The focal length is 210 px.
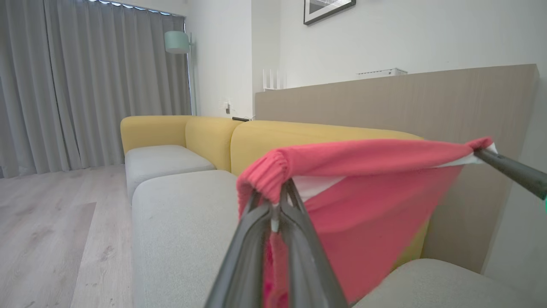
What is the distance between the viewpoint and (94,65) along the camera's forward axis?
7.924 ft

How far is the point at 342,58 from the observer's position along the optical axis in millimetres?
1281

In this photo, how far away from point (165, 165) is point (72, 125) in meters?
1.994

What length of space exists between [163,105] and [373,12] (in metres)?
2.781

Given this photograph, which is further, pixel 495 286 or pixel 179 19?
pixel 179 19

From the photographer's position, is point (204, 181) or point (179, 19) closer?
point (204, 181)

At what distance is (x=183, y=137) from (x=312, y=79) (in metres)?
1.562

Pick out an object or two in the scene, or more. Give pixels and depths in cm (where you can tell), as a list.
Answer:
- wood-panelled partition (405, 103): 79.4 cm
- garment (367, 201)
- grey sofa seat (183, 222): 70.3 cm

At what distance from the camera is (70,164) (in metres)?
2.451

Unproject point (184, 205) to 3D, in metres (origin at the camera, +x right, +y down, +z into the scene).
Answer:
(-0.350, 0.165, 0.823)

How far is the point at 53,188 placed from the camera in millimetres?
1876

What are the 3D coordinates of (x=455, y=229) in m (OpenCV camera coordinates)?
(0.640, 0.231, 0.710)

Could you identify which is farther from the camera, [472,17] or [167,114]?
[167,114]

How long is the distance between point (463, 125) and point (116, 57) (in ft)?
11.139

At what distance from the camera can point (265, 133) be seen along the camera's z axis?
43.64 inches

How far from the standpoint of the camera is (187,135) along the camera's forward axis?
2244 millimetres

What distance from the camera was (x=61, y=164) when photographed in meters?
2.386

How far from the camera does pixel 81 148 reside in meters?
2.490
